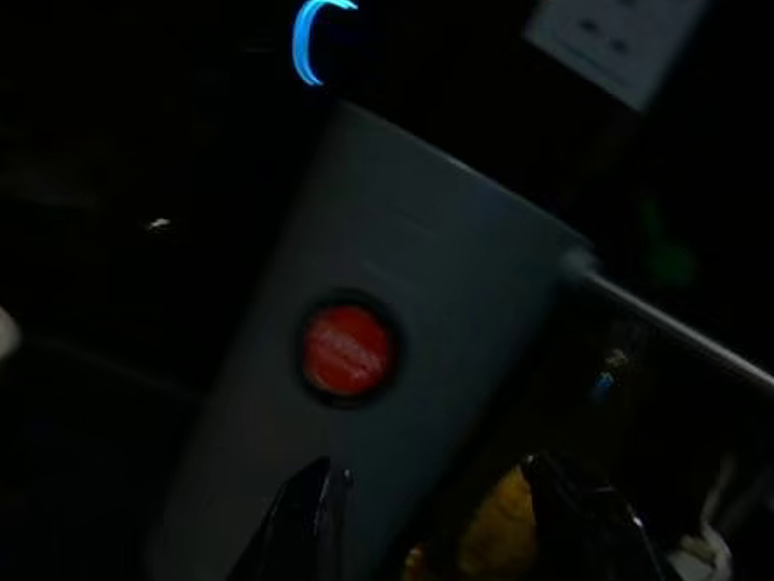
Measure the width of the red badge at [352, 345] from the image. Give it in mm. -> 34 millimetres.
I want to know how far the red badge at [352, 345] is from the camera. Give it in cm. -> 25.7 centimetres.
